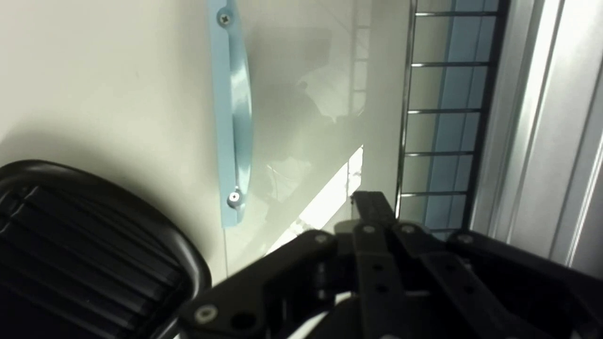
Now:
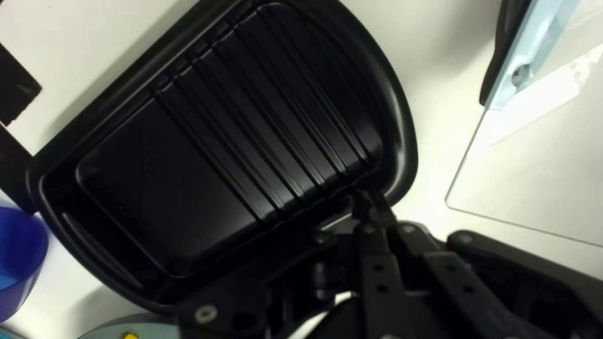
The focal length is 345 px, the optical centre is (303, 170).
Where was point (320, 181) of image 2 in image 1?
[137, 309]
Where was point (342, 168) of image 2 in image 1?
[150, 294]
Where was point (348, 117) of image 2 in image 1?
[138, 255]
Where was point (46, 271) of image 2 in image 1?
out of view
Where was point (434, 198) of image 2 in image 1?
hidden
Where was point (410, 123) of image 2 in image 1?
[174, 257]
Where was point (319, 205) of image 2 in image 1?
[144, 331]
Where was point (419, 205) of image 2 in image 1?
hidden
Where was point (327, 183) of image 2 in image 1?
[143, 310]
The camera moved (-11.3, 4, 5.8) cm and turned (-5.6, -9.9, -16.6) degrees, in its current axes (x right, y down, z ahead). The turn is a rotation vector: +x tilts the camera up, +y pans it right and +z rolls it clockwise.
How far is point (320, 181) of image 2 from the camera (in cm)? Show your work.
Same point in image 1: (137, 309)
Lens distortion: small
Without the rotation = (137, 309) rotated by (5.6, 9.9, 16.6) degrees = (184, 224)
Disparity in x = 184 - 320 = -136 px
Pixels from centre = 184 - 303 = -119 px
Depth = (focal length * move right - pixels from centre * move ahead) / disparity = (345 * (-11.3) - (-119) * 5.8) / (-136) = (-3898.5 - (-690.2)) / (-136) = -3208.3 / (-136) = 23.6 cm
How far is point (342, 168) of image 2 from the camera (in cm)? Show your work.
Same point in image 1: (150, 294)
Lens distortion: small
Without the rotation = (150, 294) rotated by (5.6, 9.9, 16.6) degrees = (197, 215)
Disparity in x = 197 - 342 = -145 px
Pixels from centre = 197 - 303 = -106 px
Depth = (focal length * move right - pixels from centre * move ahead) / disparity = (345 * (-11.3) - (-106) * 5.8) / (-145) = (-3898.5 - (-614.8)) / (-145) = -3283.7 / (-145) = 22.6 cm
